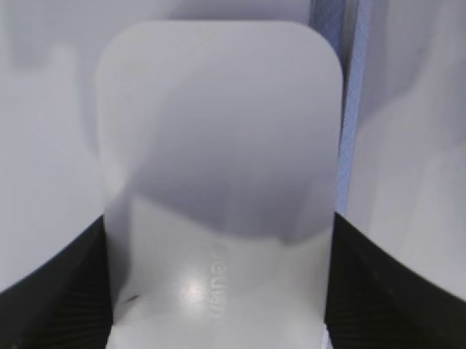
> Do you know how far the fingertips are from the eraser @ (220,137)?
1.5in
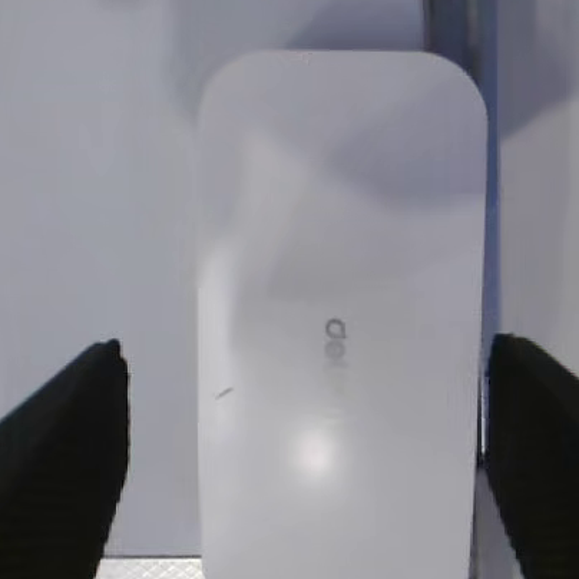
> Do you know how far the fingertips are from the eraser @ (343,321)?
1.2in
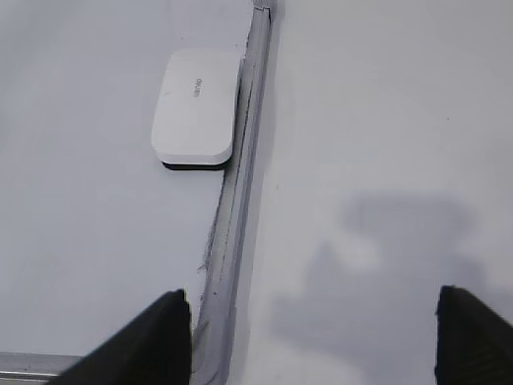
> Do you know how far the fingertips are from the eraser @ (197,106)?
12.1in
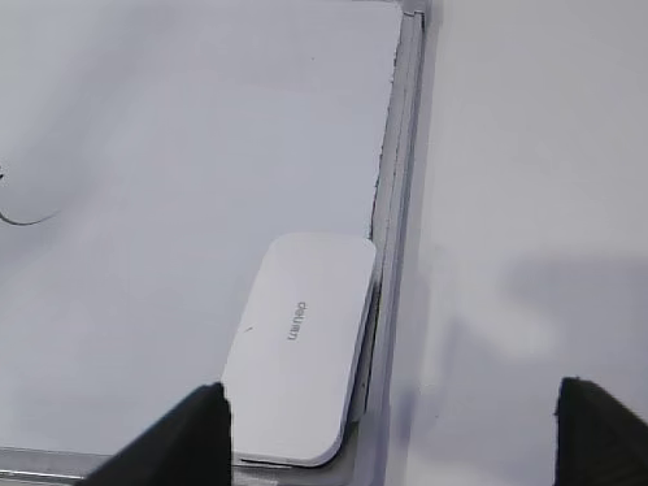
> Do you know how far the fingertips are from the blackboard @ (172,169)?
14.3in
